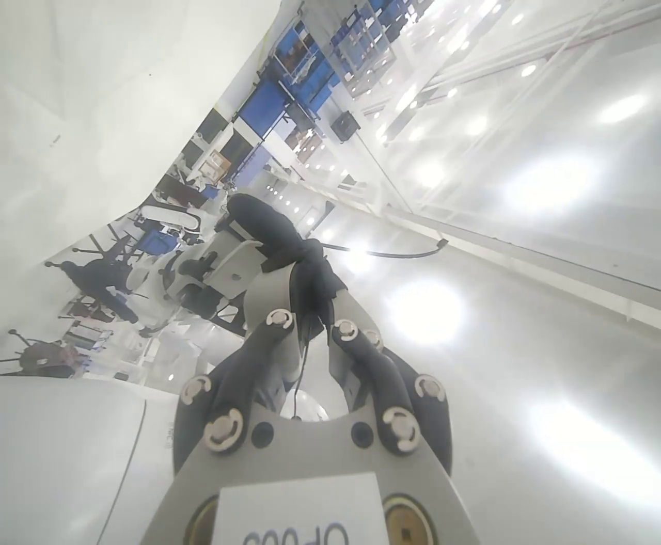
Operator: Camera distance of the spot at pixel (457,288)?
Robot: roughly 3.746 metres
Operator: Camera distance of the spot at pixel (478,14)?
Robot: roughly 4.364 metres
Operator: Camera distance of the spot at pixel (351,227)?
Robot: roughly 6.501 metres
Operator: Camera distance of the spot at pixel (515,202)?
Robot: roughly 3.509 metres
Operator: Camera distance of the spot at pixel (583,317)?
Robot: roughly 2.456 metres
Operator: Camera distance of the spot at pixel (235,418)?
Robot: roughly 0.063 metres
